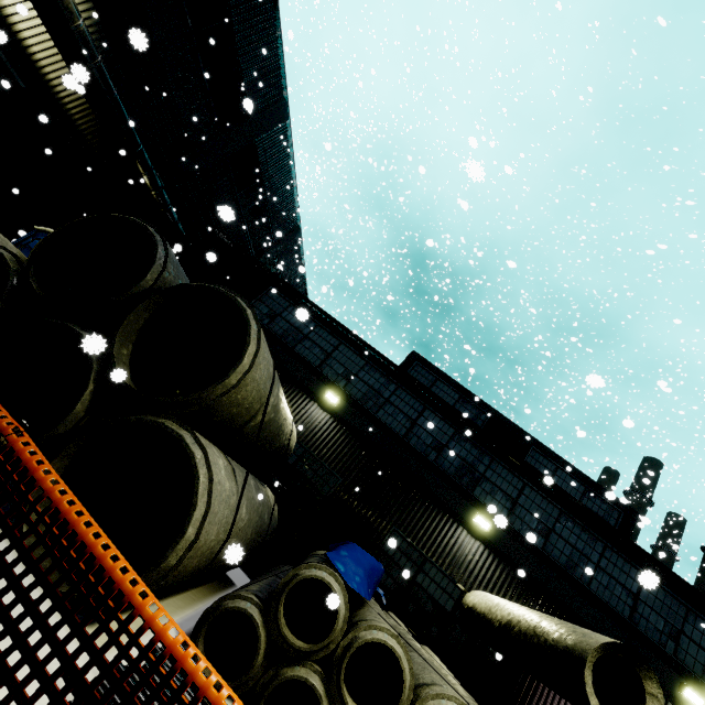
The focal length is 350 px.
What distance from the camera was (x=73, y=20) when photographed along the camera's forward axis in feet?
30.2

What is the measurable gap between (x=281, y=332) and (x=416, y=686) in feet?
35.3

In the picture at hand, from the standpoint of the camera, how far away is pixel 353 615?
5500 millimetres

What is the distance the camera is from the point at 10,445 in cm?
242

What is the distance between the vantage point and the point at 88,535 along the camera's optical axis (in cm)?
222

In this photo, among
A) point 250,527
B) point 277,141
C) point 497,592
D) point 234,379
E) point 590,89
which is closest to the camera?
point 234,379

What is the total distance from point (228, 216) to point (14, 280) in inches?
152

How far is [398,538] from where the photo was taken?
10.4m

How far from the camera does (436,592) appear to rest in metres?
9.84

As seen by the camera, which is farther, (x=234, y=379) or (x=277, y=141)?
(x=277, y=141)

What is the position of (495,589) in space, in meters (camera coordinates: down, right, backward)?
(6.60, 3.97, -9.80)

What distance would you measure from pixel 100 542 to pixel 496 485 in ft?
37.2

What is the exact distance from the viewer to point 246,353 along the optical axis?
4762 mm

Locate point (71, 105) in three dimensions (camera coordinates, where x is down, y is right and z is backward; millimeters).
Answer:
(-7942, -9039, -11320)

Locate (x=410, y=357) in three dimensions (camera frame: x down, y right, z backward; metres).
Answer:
(0.23, 2.69, -16.42)

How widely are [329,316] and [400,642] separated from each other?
10.4 meters

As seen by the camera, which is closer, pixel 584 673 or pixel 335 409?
pixel 584 673

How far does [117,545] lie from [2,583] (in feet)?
7.12

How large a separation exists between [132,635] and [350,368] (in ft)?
35.9

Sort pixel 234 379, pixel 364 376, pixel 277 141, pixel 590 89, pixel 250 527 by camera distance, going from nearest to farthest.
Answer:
pixel 234 379
pixel 250 527
pixel 590 89
pixel 364 376
pixel 277 141

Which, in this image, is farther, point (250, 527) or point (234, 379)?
point (250, 527)

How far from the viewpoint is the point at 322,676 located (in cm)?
446

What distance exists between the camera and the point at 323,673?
4.50m
